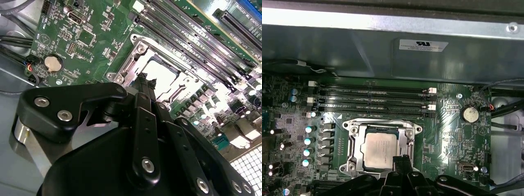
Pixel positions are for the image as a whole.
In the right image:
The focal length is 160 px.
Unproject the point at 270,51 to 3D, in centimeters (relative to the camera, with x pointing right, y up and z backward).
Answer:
(-10.5, 4.1, -13.9)

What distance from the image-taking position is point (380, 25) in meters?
0.065

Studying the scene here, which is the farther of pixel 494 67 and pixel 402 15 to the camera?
pixel 494 67

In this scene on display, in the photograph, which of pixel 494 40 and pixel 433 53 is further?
pixel 433 53

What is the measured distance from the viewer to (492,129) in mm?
228

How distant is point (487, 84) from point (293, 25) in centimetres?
21.8

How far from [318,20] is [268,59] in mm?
125

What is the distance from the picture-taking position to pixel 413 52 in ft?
0.394

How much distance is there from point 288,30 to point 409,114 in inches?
6.43

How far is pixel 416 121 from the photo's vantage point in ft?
0.693

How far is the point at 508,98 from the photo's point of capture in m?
0.232

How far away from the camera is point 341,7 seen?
0.215 ft

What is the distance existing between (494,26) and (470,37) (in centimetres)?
1.0

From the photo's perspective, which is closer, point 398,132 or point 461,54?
point 461,54

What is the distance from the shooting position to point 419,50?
115 millimetres

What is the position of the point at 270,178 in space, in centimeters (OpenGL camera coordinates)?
(-15.4, -9.9, -20.3)

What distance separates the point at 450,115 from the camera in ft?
0.698
